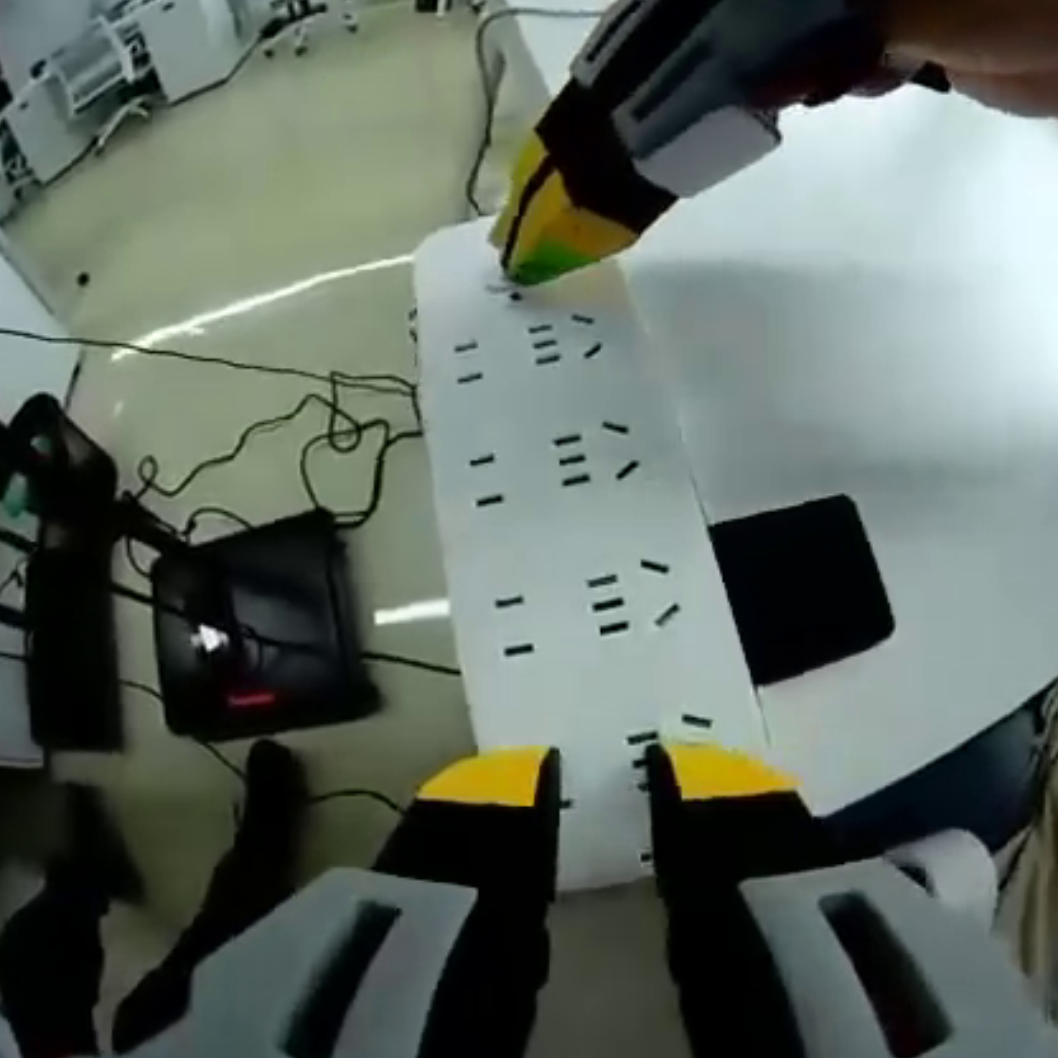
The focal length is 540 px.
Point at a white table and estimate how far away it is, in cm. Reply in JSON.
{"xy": [993, 375], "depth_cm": 19.9}
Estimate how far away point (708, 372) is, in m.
0.182
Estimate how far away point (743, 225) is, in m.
0.217
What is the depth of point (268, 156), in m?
1.356
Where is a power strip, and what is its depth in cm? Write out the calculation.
Pixel: (573, 515)
Edge pixels: (447, 581), (701, 507)
Apparent span = √((701 - 447)² + (581 - 507)²) = 265 px
True span ≈ 7.2 cm
Depth = focal length × true span / apparent span = 540 × 7.2 / 265 = 14.7 cm
